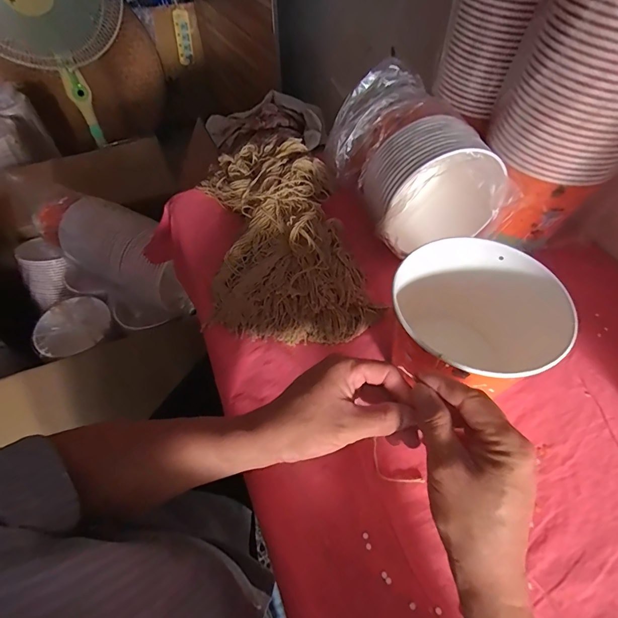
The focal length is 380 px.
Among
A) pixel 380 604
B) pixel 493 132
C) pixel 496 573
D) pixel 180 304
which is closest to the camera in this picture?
pixel 496 573

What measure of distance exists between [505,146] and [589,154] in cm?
9.5

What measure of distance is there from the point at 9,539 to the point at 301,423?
0.676ft

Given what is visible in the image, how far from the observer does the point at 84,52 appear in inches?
42.79

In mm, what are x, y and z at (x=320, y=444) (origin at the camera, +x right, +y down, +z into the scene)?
(9, 108, 303)

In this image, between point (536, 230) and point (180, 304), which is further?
point (180, 304)

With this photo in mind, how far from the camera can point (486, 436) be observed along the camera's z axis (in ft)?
0.876

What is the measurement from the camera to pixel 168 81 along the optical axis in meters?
2.109

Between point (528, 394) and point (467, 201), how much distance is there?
25.3 centimetres

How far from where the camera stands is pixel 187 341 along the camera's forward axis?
811mm

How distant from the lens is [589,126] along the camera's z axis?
0.412 m

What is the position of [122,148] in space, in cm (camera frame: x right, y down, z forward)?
(-58.3, -50.2, 118.9)

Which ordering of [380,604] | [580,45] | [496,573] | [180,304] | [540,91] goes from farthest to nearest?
[180,304], [540,91], [580,45], [380,604], [496,573]

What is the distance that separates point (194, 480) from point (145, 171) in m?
1.183

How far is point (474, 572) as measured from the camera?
24.2 centimetres

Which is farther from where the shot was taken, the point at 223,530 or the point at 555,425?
the point at 223,530

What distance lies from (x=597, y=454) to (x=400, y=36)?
136.9cm

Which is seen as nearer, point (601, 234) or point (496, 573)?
point (496, 573)

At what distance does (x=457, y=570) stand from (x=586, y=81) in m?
0.466

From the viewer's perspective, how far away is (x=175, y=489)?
0.370 meters

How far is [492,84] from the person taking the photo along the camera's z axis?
1.728 ft

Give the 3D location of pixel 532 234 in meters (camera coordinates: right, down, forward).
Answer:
(0.324, -0.108, 0.552)

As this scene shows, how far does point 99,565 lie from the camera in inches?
10.76
